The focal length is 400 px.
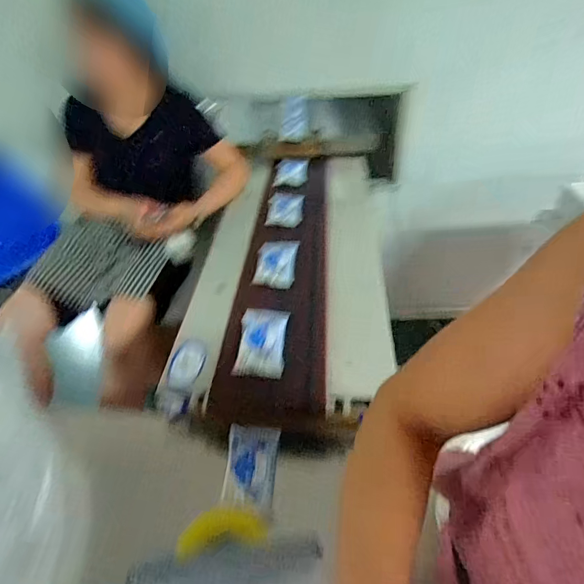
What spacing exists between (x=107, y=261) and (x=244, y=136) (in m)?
0.601

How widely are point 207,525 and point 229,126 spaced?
3.672 feet

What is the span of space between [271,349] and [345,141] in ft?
2.798

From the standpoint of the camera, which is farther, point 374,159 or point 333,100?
point 374,159

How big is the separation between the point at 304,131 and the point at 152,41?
50.9 cm

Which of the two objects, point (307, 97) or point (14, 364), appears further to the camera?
point (307, 97)

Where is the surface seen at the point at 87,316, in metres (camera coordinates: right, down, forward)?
(-0.607, 0.074, 1.181)

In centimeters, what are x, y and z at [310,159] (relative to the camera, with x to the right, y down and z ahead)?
(6.1, -45.1, 136.5)

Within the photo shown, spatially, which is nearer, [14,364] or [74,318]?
[14,364]

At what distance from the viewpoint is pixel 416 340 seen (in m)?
1.124

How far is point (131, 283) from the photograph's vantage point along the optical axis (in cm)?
117.6

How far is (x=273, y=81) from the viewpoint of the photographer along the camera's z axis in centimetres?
108.2

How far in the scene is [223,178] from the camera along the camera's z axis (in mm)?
1220

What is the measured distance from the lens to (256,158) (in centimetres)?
122.5

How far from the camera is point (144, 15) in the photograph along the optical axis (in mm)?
875

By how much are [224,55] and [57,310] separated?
2.724ft

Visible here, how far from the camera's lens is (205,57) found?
100.5cm

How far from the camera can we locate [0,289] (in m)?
1.900

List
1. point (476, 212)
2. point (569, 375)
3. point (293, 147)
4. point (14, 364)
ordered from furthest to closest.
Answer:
1. point (476, 212)
2. point (293, 147)
3. point (14, 364)
4. point (569, 375)

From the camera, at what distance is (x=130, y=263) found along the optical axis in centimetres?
116.1

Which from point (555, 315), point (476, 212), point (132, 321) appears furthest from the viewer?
point (476, 212)

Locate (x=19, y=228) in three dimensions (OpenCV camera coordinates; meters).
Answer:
(-1.259, -0.292, 1.815)

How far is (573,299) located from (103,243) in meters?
1.130
